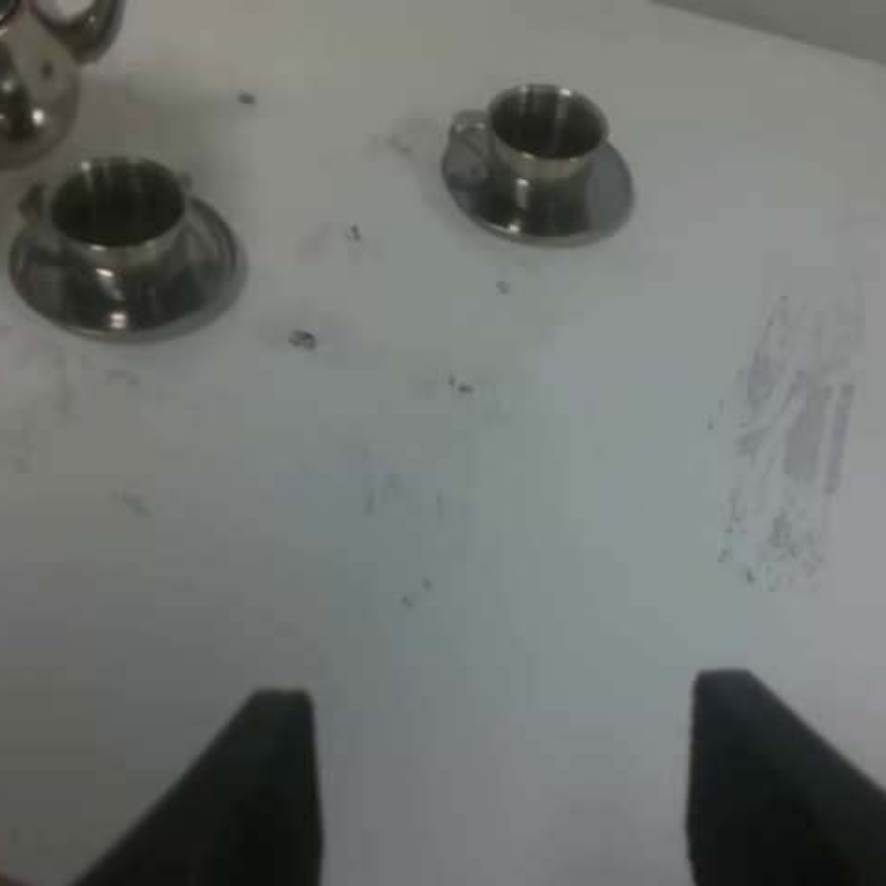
the teapot side-to-side offset relative to the gripper - 17.3 cm left
the teapot axial distance ahead of gripper - 38.4 cm
the teapot height off gripper centerline, wrist view - 2.1 cm up
